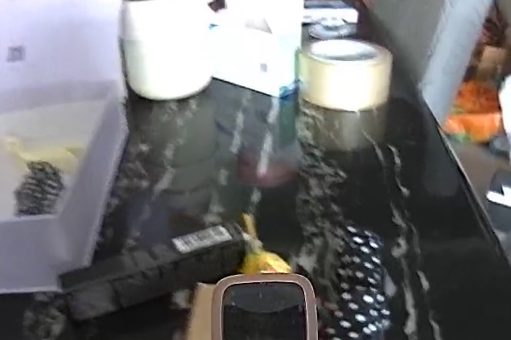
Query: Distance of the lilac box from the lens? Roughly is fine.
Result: 44 centimeters.
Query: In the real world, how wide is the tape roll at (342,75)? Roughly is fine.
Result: 10 centimeters.
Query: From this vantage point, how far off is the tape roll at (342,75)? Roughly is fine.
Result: 49 centimeters.
